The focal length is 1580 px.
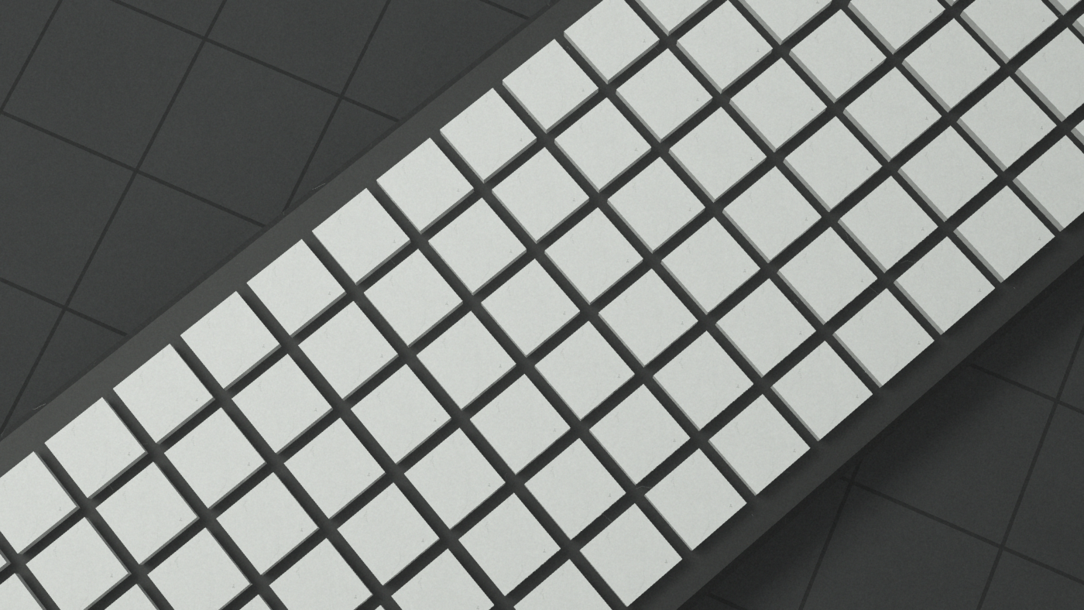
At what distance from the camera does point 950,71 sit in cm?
37.2

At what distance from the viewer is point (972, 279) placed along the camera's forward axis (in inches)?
14.24

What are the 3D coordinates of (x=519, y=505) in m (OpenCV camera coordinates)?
(-0.005, 0.045, 0.350)

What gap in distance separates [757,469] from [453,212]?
91 millimetres

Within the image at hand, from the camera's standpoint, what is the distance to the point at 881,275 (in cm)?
36.5

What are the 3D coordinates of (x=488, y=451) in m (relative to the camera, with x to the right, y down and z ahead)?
(-0.012, 0.033, 0.356)

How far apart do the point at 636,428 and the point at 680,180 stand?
0.193 feet

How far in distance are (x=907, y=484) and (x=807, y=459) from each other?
0.096 ft

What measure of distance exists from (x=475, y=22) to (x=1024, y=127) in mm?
134

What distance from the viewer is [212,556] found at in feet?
1.140

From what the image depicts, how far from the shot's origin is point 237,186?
0.383 m

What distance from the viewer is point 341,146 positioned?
38.6 cm

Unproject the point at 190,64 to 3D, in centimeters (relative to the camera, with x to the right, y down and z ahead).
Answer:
(-8.7, -5.9, 39.0)

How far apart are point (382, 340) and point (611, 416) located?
0.179ft

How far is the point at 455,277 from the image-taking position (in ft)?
1.195

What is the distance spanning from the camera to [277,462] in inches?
13.98

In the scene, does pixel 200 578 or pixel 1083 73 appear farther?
pixel 1083 73

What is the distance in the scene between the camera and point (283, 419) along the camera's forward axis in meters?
0.354

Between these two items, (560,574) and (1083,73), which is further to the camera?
(1083,73)

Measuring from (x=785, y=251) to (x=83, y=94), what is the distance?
0.175 meters
